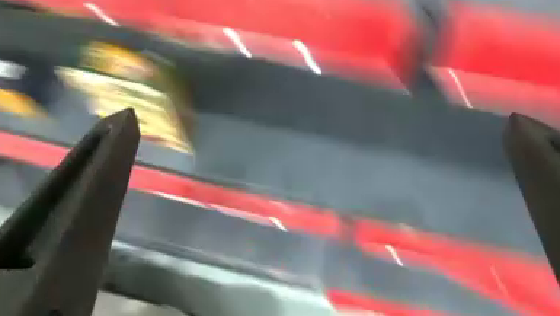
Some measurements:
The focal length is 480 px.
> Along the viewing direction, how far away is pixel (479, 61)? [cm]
25.0 cm
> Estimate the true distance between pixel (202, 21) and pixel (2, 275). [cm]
20.9 cm
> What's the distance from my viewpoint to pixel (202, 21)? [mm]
264 mm
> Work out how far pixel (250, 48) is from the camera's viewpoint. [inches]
10.7 in
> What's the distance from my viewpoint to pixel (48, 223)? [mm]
89 mm
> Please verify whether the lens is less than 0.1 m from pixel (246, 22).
no
